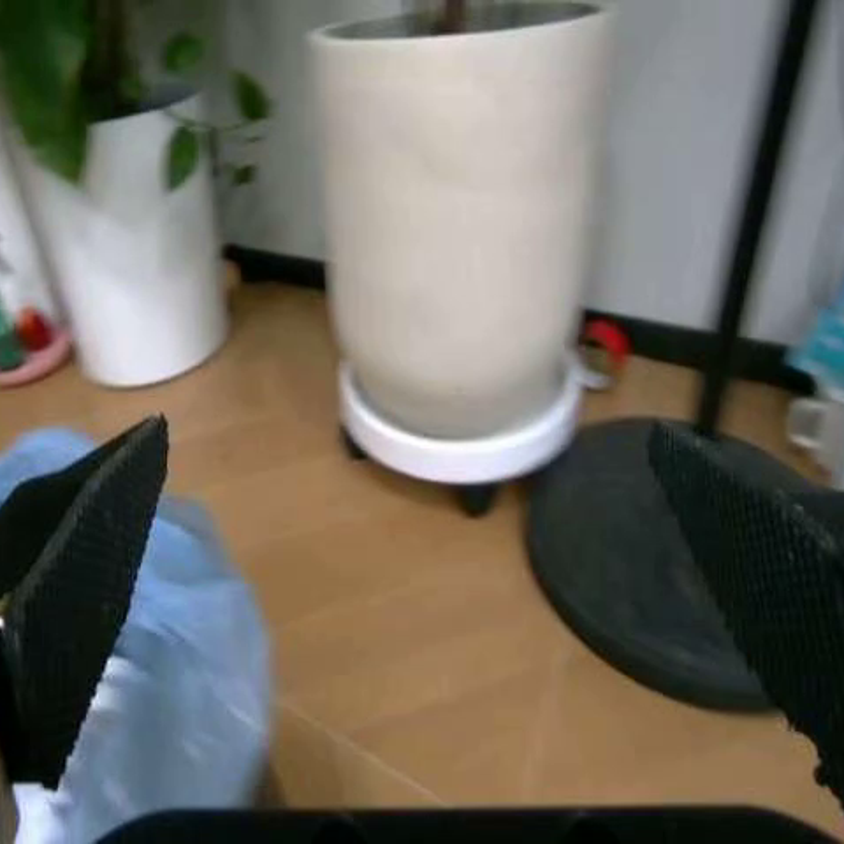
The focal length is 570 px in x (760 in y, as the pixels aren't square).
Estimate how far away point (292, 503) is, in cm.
94.0
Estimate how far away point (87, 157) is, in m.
0.937
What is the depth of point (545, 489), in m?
0.833
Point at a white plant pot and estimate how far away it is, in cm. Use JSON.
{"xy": [461, 139], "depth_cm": 64.9}
